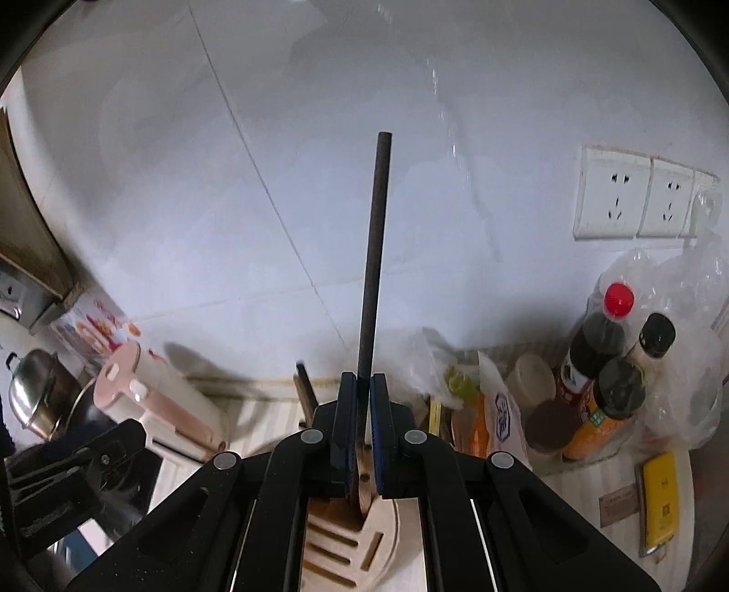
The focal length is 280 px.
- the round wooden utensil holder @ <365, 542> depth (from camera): 5.3 in.
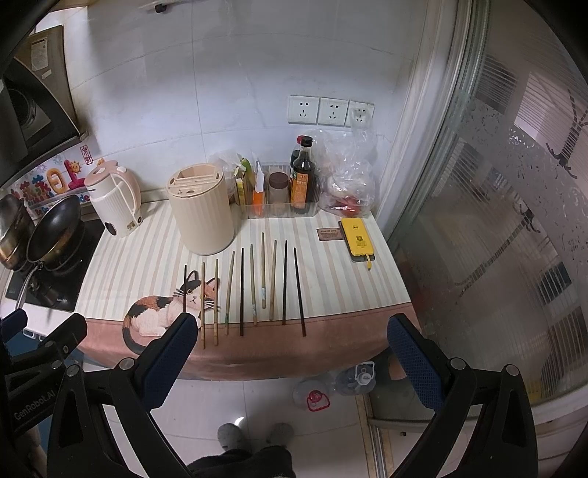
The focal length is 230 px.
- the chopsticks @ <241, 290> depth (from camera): 21.2 in.
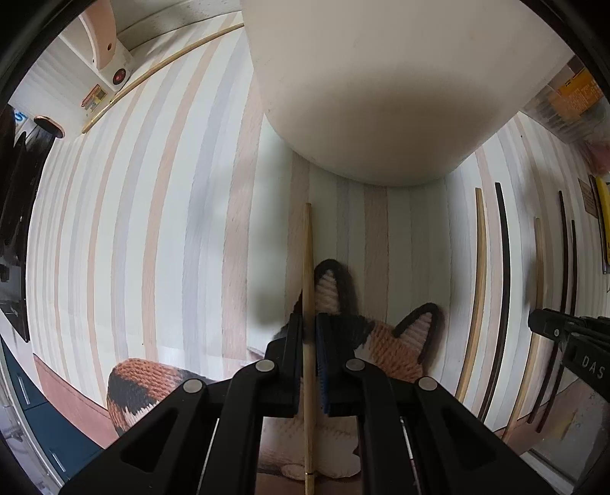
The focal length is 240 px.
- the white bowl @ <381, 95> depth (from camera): 2.5 in.
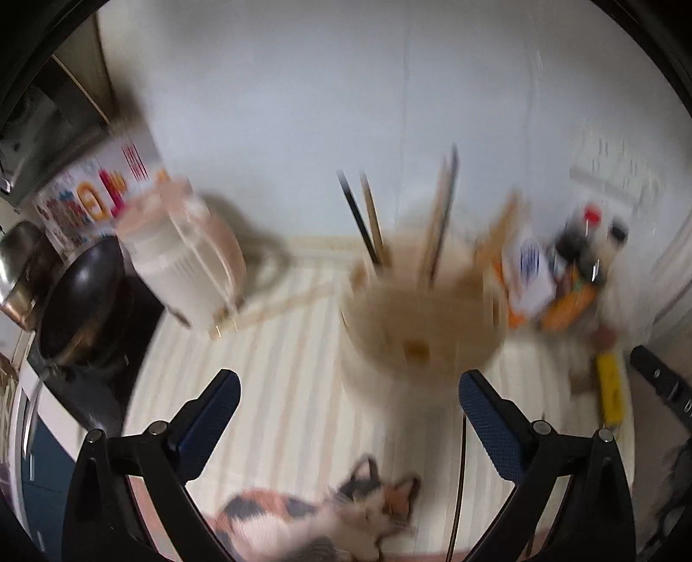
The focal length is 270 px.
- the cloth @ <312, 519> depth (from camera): 9.7 in.
